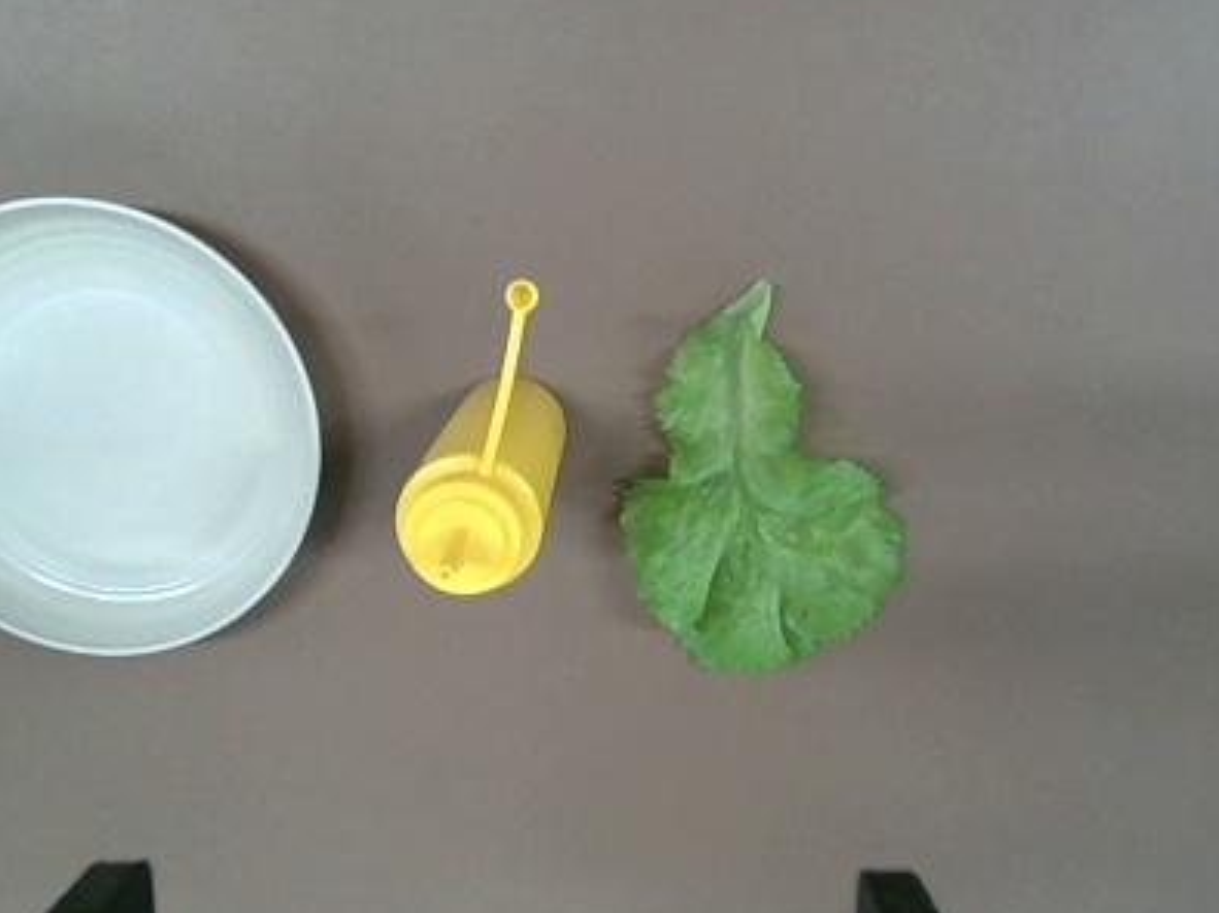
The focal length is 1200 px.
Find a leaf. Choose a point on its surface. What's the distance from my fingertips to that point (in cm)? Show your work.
Where the fingertips would meet: at (517, 899), depth ≈ 16.4 cm
Leaf: at (762, 543), depth ≈ 52.2 cm
Ahead = object depth - fingertip depth = 52.2 - 16.4 = 35.8 cm
Right of the fingertips ≈ 8.3 cm
Down from the fingertips ≈ -2.5 cm
Total distance = √(ahead² + right² + down²) = √(35.8² + 8.3² + (-2.5)²) = 36.8 cm
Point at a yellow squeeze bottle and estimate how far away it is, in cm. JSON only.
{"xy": [474, 502], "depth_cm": 37.5}
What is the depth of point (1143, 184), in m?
0.489
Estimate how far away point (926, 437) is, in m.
0.520
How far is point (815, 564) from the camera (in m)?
0.525
